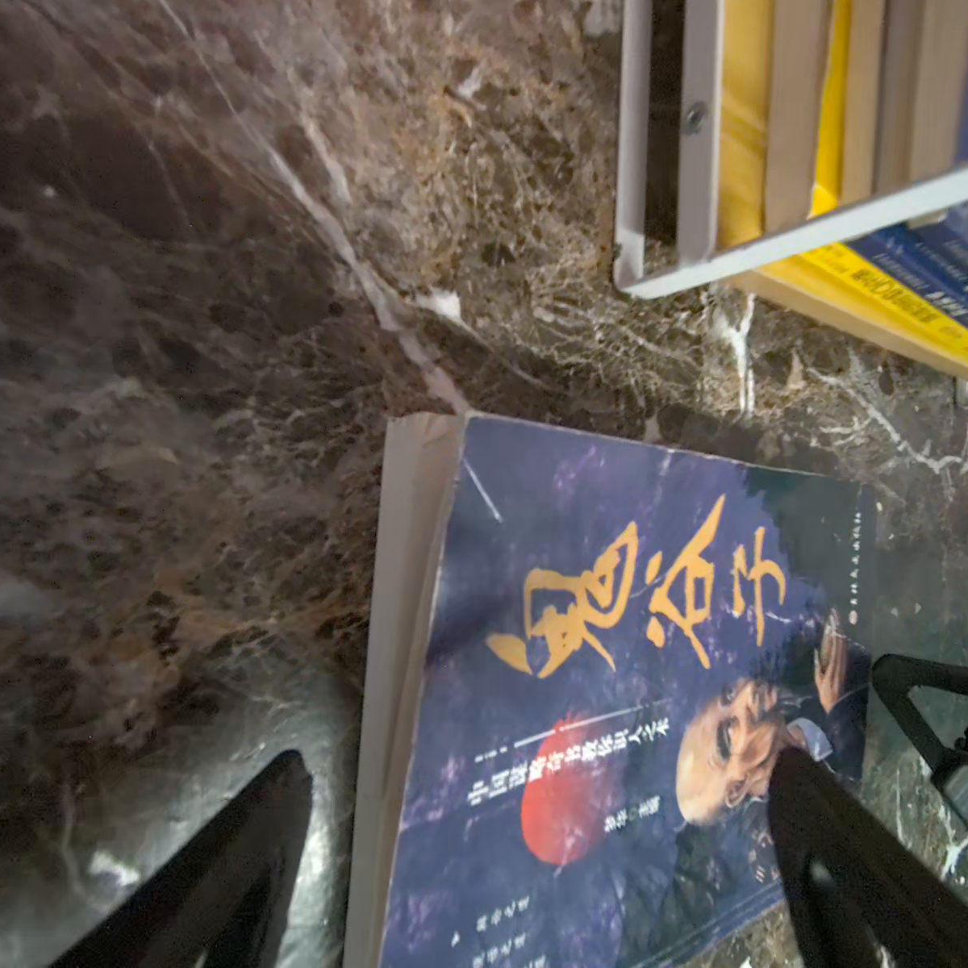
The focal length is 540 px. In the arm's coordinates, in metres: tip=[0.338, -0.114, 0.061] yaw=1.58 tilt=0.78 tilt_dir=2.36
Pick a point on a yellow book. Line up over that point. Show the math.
Yellow book: at (833, 277)
Going straight down, the gripper lands at: (468, 737)
Offset right in the image: about 0.118 m
Offset up in the image: about 0.110 m
Image right, in the arm's axes = (cos(yaw), sin(yaw)) = (cos(1.58), sin(1.58)) = (-0.009, 1.000)
Image up, in the arm's axes = (-sin(yaw), cos(yaw)) = (-1.000, -0.009)
Move = offset right * image right + offset up * image up = 0.118 * (-0.009, 1.000) + 0.110 * (-1.000, -0.009) = (-0.111, 0.117) m
New position = tip + move = (0.338, -0.114) + (-0.111, 0.117) = (0.227, 0.003) m
Length of the move = sqrt((-0.111)^2 + 0.117^2) = 0.161 m
Already lined up (within 0.02 m)? 0.161 >= 0.02, so no
